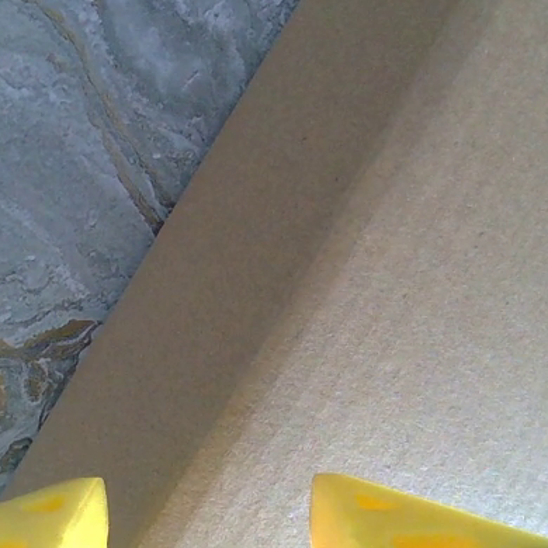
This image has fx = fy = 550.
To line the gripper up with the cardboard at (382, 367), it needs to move 3 cm right.
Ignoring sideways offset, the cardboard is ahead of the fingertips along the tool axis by 2 cm.
